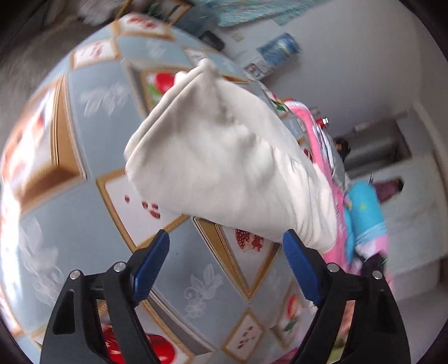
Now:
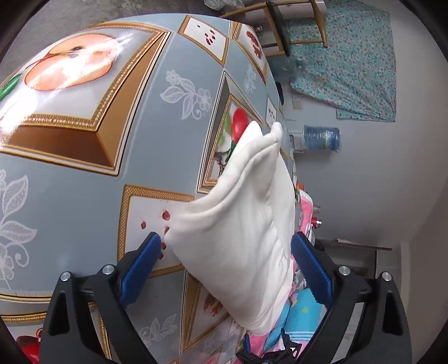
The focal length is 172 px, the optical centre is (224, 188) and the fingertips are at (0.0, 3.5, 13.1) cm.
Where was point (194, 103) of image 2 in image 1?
[113, 97]
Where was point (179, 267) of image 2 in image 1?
[183, 217]
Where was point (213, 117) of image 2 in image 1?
[135, 94]
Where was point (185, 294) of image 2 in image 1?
[208, 240]
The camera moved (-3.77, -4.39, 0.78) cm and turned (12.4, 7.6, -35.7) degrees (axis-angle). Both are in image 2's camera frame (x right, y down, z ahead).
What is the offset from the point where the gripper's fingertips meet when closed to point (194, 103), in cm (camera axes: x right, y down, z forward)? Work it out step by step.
In image 1: (113, 97)
Lens distortion: too large to triangulate
Depth by eye ~ 13.3 cm
Right of the camera ~ -2.5 cm
Down from the camera ~ -7.3 cm
From the fingertips = (right, down, depth) - fingertips = (-2.5, -7.3, 13.3) - (0.0, 3.5, 13.1) = (-2.5, -10.8, 0.2) cm
Between the fingers? no
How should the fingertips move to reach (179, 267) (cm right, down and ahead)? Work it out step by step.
In image 1: (183, 217)
Lens distortion: too large to triangulate
Depth by eye ~ 13.6 cm
Right of the camera ~ -3.9 cm
Down from the camera ~ 6.9 cm
From the fingertips = (right, down, depth) - fingertips = (-3.9, 6.9, 13.6) - (0.0, 3.5, 13.1) = (-3.9, 3.4, 0.5) cm
Between the fingers? no
